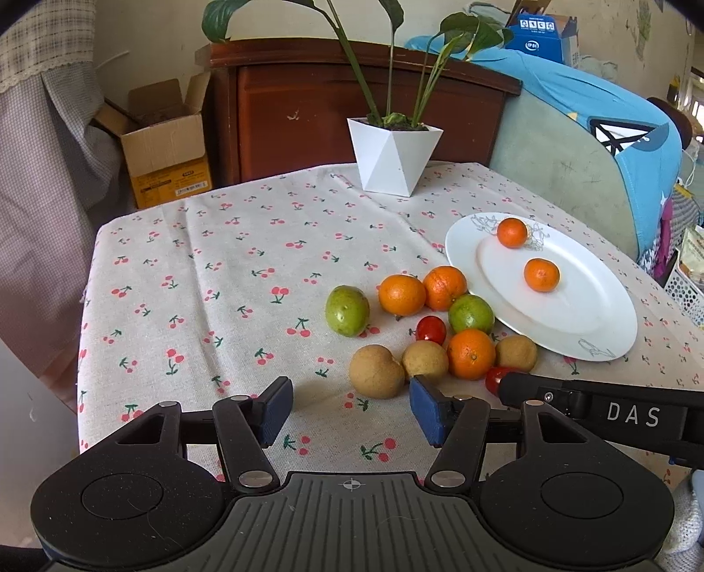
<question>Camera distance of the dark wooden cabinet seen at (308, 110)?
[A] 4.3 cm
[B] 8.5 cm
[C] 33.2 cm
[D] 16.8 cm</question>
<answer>C</answer>
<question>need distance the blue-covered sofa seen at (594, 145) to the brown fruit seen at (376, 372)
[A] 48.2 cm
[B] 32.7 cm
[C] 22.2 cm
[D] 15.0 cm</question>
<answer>A</answer>
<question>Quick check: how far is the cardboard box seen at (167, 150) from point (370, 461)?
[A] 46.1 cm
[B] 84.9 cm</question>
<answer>A</answer>
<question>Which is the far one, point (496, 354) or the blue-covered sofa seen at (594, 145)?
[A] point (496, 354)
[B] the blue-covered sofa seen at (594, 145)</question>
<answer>B</answer>
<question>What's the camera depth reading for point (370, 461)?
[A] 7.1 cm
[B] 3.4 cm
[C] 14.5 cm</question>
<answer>C</answer>
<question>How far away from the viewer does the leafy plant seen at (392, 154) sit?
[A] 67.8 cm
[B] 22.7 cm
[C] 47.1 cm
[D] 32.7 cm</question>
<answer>D</answer>
